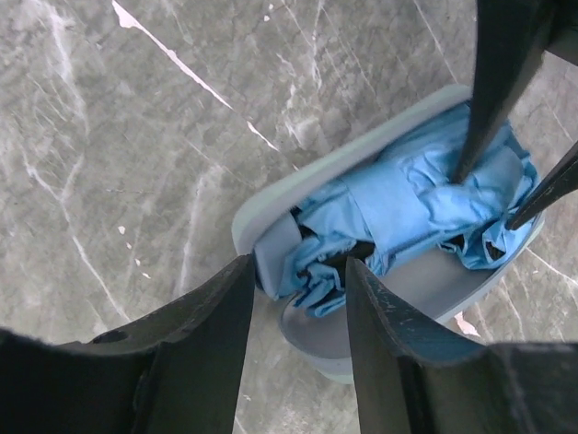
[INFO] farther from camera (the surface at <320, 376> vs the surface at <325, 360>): the surface at <320, 376>
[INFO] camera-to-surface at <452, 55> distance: 12.2 in
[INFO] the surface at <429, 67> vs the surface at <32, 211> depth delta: 3.0 in
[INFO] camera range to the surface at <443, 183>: 8.0 in
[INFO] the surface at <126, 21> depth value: 10.2 in
